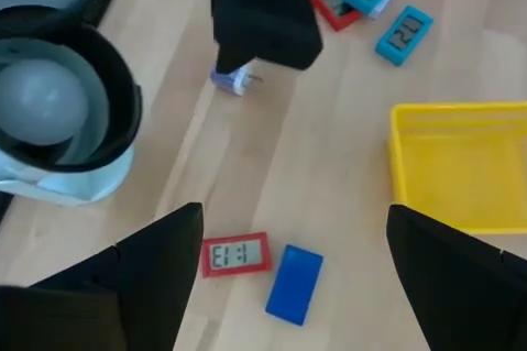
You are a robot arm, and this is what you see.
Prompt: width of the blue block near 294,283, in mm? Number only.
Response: 34

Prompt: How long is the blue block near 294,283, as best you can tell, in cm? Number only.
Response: 6.1

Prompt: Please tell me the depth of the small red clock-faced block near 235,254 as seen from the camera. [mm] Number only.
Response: 325

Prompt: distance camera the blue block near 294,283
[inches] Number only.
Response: 12.3

